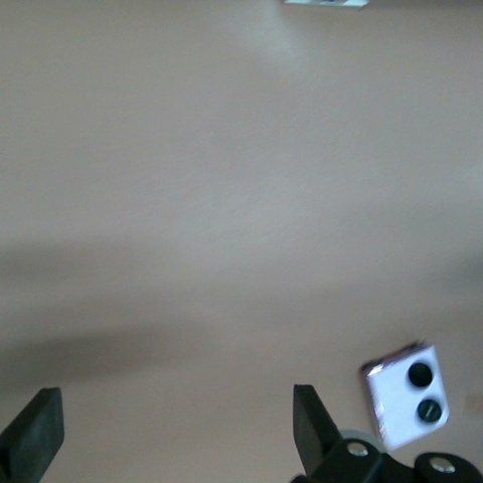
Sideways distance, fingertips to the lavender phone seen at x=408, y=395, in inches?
Estimate: 8.5 inches right.
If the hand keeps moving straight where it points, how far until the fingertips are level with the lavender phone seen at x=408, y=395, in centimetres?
I'd say 21.9 centimetres.
